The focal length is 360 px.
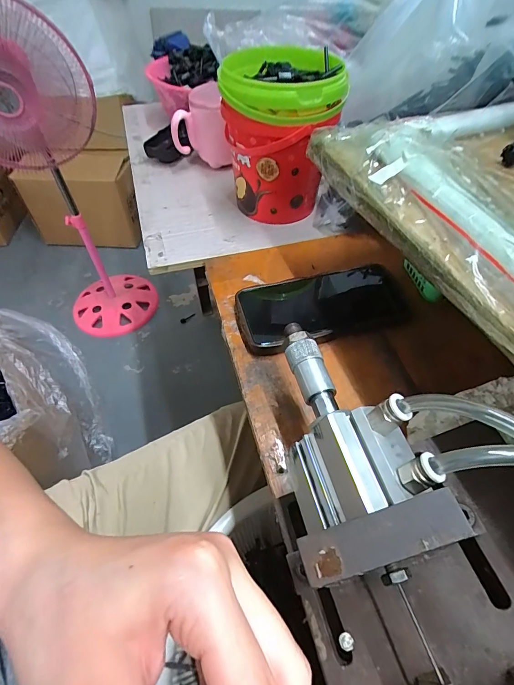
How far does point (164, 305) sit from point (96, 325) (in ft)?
0.811

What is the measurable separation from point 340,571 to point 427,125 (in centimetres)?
30.8

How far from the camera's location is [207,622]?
4.36 inches

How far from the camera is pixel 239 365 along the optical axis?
1.068ft

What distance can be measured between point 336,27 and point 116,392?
1.038 m

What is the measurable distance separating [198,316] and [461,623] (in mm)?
1196

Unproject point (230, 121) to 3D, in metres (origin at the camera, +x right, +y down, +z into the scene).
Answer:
(-0.029, -0.239, 0.385)

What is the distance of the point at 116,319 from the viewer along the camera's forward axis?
1.287 metres

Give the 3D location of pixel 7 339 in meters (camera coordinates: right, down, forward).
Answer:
(-0.489, -0.007, 0.697)

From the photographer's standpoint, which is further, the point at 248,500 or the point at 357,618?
the point at 248,500

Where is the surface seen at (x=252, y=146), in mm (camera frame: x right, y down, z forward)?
(-5, -212, 386)

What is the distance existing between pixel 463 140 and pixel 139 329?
1145 mm

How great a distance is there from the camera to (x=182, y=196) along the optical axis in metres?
0.496

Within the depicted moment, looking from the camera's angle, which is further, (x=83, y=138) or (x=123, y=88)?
(x=123, y=88)

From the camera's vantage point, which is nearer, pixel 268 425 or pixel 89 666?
pixel 89 666

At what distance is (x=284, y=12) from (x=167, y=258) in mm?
433

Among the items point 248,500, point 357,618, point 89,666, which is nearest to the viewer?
point 89,666

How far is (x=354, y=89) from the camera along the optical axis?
1.447ft

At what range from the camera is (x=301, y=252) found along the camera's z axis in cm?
41.7

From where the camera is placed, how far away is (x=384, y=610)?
19.1 centimetres

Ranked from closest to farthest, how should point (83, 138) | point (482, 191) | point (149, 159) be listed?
point (482, 191) → point (149, 159) → point (83, 138)

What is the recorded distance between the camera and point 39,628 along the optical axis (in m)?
0.114

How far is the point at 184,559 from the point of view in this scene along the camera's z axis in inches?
4.76
